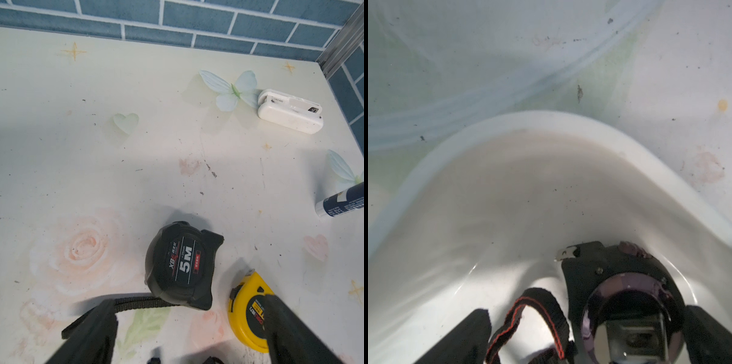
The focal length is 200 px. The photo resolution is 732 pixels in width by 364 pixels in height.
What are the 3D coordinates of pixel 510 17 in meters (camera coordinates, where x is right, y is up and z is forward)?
(-0.020, 0.085, 0.124)

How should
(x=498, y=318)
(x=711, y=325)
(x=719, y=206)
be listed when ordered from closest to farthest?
(x=711, y=325) < (x=719, y=206) < (x=498, y=318)

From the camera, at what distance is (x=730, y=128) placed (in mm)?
104

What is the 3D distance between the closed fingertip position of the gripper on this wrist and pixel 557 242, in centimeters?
4.0

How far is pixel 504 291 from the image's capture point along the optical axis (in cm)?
12.7

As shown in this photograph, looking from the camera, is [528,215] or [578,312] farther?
[528,215]

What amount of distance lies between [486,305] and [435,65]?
0.134m

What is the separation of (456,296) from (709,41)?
0.666 ft

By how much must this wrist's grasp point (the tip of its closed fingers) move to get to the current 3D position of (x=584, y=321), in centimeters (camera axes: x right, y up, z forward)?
(-0.1, -0.3, -0.3)

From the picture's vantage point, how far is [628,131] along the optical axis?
115 mm

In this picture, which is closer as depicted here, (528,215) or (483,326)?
(483,326)

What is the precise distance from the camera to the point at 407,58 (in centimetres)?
13.5

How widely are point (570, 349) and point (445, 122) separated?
133 millimetres

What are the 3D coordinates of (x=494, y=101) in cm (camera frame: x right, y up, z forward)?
(-3.0, 4.3, 12.7)

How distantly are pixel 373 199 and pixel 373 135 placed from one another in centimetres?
3.5

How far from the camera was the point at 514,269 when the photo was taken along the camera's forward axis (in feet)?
0.412

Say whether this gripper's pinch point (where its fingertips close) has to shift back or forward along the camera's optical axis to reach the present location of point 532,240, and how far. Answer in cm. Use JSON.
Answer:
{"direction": "forward", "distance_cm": 3.4}

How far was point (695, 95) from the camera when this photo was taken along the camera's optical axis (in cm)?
10.8

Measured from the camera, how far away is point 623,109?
11.5cm

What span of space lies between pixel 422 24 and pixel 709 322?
0.197 metres

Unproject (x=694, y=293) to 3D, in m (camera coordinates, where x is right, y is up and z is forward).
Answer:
(0.088, -0.063, 0.107)

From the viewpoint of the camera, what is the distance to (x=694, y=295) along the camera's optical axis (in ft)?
0.352

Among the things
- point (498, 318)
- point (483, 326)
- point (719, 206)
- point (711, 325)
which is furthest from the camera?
point (498, 318)

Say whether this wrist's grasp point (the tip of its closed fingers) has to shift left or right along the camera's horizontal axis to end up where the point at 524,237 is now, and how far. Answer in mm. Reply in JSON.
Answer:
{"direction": "left", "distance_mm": 31}

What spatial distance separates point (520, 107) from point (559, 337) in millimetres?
115

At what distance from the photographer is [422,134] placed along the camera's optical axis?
0.135 meters
